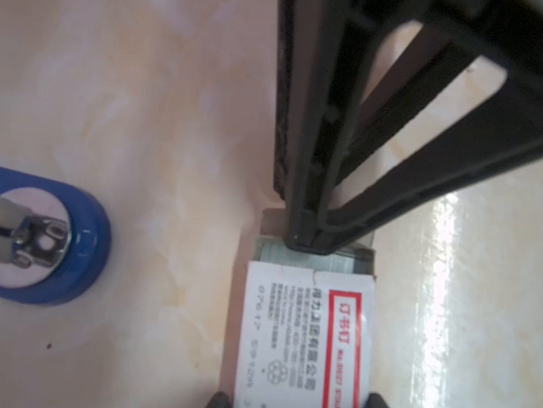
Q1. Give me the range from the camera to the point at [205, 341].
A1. about 10.2 centimetres

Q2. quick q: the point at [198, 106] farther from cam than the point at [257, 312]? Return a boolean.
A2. true

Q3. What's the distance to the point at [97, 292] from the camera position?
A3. about 10.7 centimetres

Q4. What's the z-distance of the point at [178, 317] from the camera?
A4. about 10.4 centimetres

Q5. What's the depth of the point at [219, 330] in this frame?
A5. about 10.3 centimetres

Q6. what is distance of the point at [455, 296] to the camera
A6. about 10.3 centimetres

